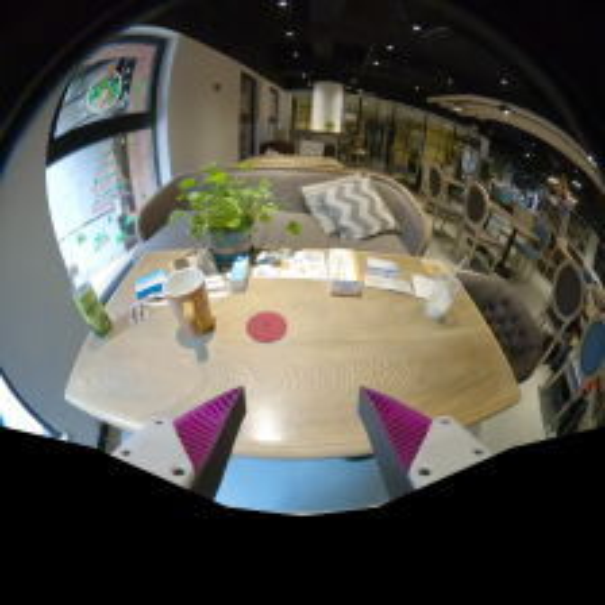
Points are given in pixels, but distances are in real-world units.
dist pixel [206, 368] to pixel [284, 144]? Roughly is fine. -> It comes to 409cm.
is pixel [284, 144] further away than 200cm from cam
Reply YES or NO. -> YES
Pick the nearer of pixel [476, 328] and pixel [195, 136]. -> Pixel [476, 328] is nearer.
How much farther into the scene does pixel [298, 130] lie than pixel [209, 468]? Roughly is fine. -> I'd say 347cm.
